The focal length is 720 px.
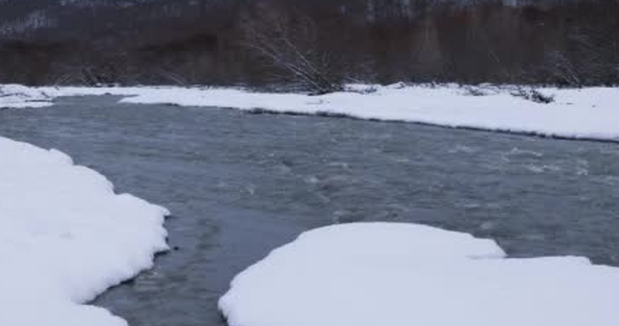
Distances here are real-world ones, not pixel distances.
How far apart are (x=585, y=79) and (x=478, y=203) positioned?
2305 centimetres

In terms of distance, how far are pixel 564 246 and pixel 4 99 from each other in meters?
19.9

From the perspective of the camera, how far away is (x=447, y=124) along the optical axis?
1497 centimetres

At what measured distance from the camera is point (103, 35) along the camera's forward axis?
7301 cm

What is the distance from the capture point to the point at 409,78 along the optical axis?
35.9 metres

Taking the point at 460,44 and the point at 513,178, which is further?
the point at 460,44

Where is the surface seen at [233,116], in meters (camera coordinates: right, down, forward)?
(-1.93, -1.18, 18.11)

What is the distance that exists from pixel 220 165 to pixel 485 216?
4.51 metres

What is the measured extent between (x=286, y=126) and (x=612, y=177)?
785 centimetres

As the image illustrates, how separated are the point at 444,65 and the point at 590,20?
7.41 meters

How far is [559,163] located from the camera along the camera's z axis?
10.4m

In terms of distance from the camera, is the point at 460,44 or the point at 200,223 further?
the point at 460,44

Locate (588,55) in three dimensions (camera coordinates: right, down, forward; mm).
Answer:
(11715, -4498, 30370)

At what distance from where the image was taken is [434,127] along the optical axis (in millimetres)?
14919

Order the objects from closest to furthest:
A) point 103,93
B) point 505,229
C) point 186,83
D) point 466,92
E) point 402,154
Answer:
point 505,229, point 402,154, point 466,92, point 103,93, point 186,83

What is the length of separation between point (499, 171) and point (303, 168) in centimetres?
265

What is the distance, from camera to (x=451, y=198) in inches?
316

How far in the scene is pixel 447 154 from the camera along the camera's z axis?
11.2 m

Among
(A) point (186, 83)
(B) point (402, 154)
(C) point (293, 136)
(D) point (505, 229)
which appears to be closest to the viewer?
(D) point (505, 229)

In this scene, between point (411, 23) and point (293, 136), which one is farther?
point (411, 23)

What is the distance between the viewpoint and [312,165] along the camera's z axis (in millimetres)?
10284

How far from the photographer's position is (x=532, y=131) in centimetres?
1361

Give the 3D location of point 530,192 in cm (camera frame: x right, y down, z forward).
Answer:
(255, 34, 831)
